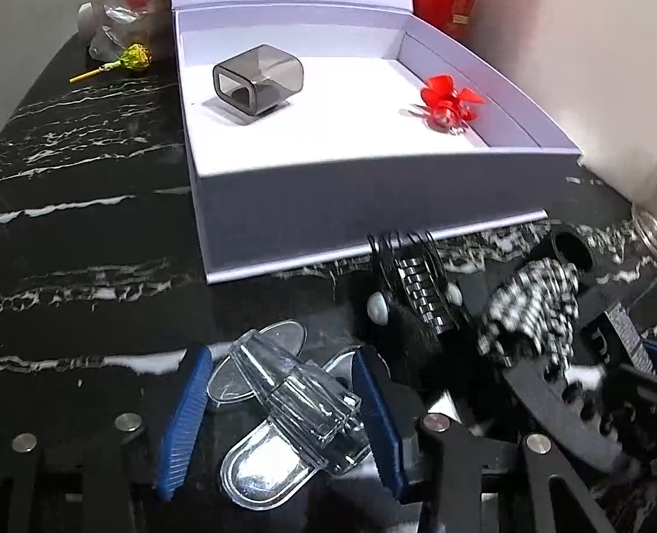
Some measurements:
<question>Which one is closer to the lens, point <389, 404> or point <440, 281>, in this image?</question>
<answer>That would be point <389, 404>.</answer>
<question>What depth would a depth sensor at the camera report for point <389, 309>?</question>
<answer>135 mm, roughly.</answer>
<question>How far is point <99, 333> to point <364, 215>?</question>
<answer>It's about 124 mm.</answer>
